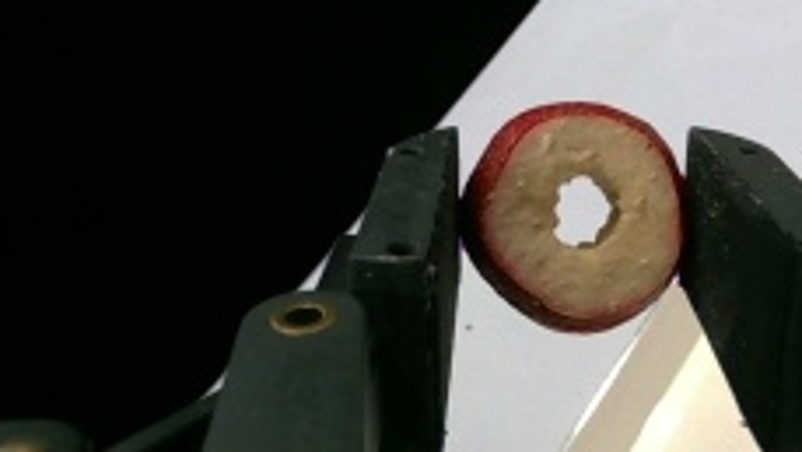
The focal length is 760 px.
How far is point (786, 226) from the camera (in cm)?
7.2
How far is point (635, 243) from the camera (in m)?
0.082
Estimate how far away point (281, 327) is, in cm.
6.7
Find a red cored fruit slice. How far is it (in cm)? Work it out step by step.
Pixel: (576, 285)
Edge pixels: (572, 103), (572, 331)
Span in pixels = 331 − 103 = 228 px
True span ≈ 2.5 cm
Depth = focal length × true span / span in pixels = 760 × 2.5 / 228 = 8.3 cm
